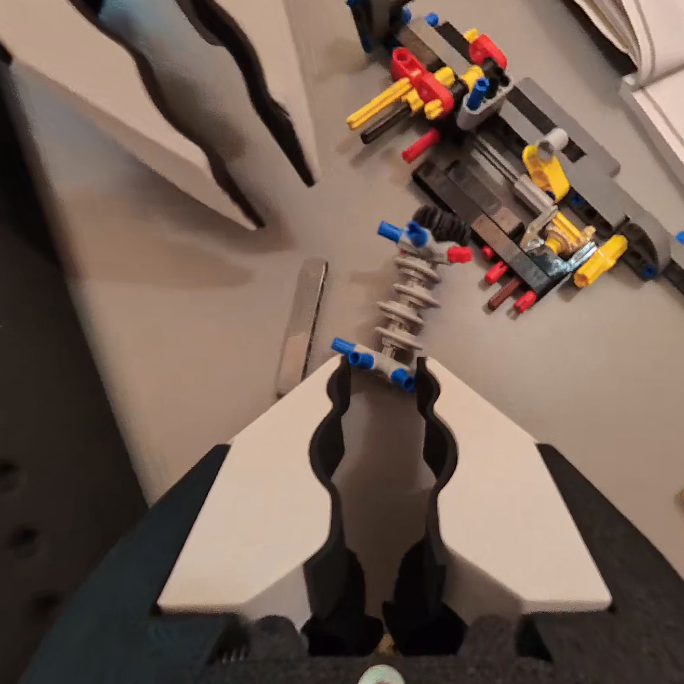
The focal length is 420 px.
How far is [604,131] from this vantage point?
0.180 m

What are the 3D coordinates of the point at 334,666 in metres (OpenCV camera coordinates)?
(-0.001, 0.040, 0.047)

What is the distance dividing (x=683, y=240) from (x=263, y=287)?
16.7cm

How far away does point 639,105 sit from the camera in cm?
17.8

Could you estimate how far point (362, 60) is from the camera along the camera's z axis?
0.196m

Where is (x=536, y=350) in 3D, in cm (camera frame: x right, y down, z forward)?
(7.6, 0.4, 15.7)

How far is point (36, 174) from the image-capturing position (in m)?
0.188

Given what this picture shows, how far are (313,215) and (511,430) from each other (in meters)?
0.121

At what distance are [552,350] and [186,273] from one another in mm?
144

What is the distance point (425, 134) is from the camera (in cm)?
17.3

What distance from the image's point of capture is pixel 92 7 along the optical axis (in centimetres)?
18.2

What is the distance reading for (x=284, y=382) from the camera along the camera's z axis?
0.157 metres

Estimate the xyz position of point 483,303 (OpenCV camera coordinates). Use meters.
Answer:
(0.057, -0.014, 0.163)

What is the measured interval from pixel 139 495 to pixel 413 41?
0.202 meters

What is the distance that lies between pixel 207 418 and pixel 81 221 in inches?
3.59

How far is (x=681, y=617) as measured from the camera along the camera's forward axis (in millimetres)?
50

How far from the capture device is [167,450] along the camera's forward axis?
155 mm
